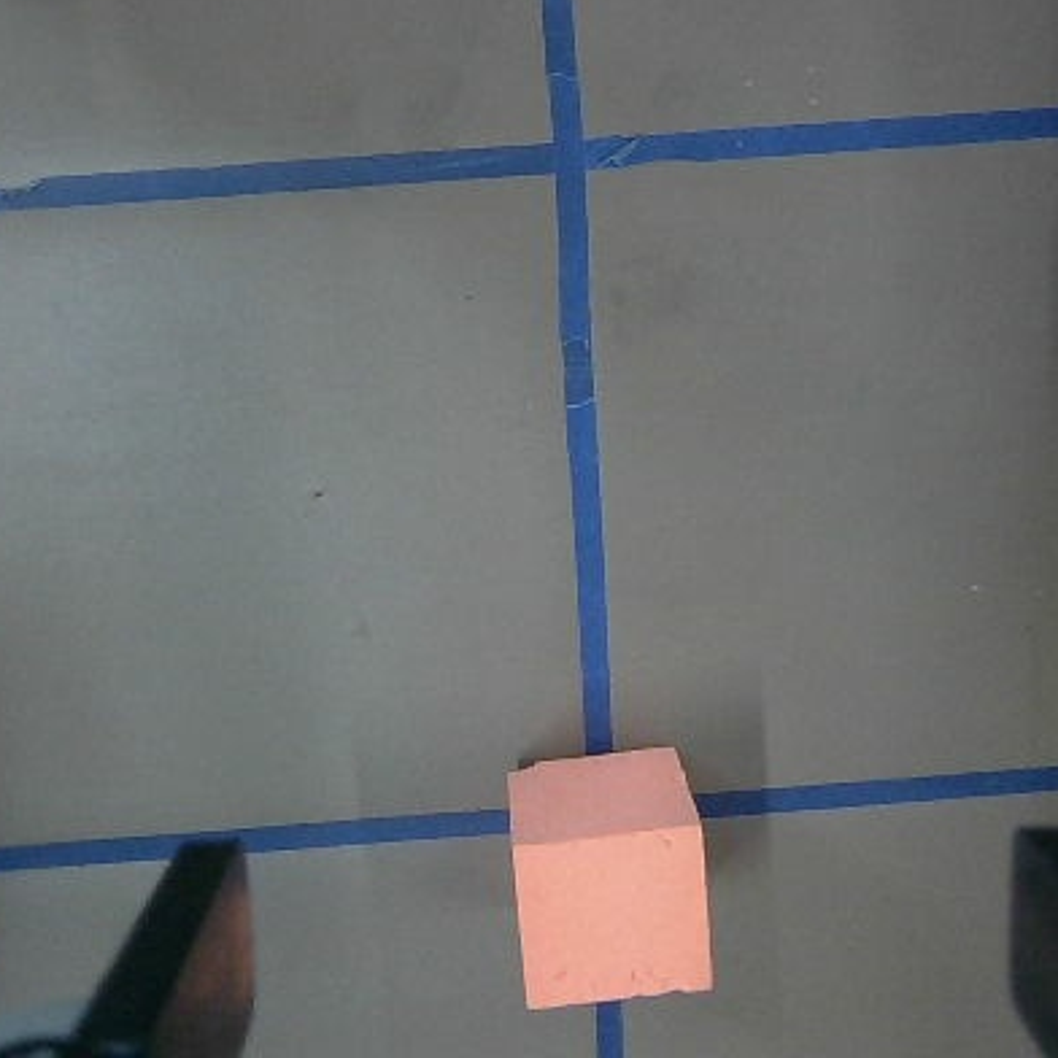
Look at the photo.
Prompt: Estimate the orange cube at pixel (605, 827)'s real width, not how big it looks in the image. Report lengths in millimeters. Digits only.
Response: 60

